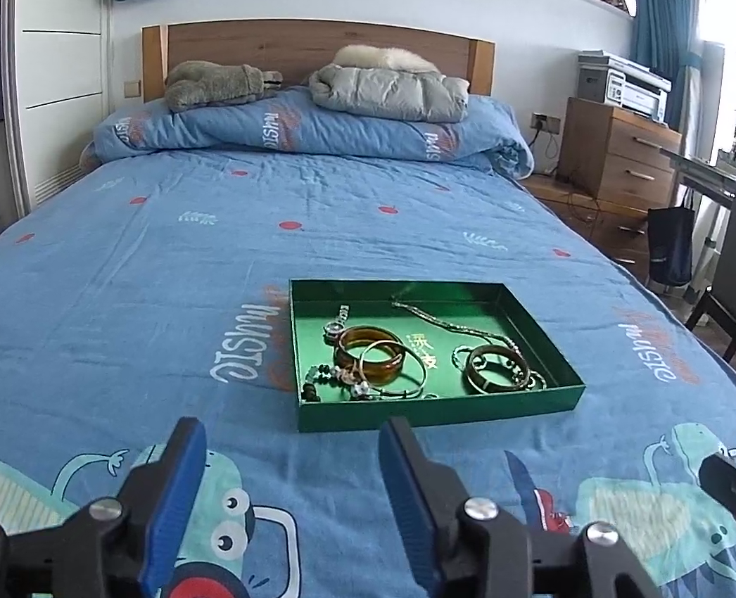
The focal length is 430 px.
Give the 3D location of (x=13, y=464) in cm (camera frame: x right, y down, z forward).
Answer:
(-30.7, 14.9, 26.5)

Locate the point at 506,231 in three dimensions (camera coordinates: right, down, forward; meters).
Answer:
(0.314, -0.150, 0.932)

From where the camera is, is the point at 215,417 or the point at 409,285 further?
the point at 409,285

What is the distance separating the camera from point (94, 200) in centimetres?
86.5

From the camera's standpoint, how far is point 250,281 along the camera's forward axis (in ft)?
1.92

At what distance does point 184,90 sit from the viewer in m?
1.26

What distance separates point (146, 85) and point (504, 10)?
5.570ft

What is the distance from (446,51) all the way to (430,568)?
6.592 feet

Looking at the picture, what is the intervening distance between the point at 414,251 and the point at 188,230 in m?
0.41

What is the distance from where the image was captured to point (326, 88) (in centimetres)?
134.3

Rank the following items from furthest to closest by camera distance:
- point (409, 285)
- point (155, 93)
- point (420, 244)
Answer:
point (155, 93) → point (420, 244) → point (409, 285)

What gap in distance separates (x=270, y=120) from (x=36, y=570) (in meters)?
1.45

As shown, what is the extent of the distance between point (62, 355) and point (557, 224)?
1.15 metres

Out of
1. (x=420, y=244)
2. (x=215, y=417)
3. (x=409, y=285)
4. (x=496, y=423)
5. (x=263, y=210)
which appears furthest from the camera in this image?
(x=263, y=210)

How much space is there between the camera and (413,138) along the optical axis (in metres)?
1.40

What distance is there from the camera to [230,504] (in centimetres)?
29.1

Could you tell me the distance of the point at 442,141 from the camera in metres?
1.42

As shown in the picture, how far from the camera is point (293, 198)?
94.9cm

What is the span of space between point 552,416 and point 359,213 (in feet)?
1.99

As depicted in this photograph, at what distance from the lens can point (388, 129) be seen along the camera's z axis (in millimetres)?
1385

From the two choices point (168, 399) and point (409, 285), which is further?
point (409, 285)

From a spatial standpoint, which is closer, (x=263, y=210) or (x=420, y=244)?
(x=420, y=244)

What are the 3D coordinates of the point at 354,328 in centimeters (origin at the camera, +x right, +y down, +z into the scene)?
(-1.5, 3.2, 47.9)
